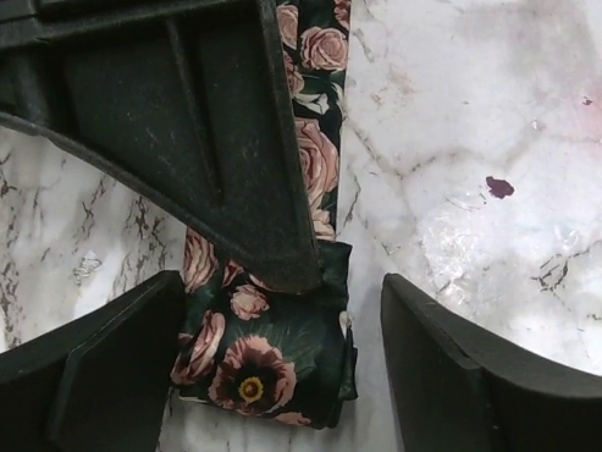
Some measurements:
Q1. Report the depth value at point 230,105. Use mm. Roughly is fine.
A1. 123 mm

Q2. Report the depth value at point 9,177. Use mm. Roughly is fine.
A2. 166 mm

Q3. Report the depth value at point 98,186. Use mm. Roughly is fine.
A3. 165 mm

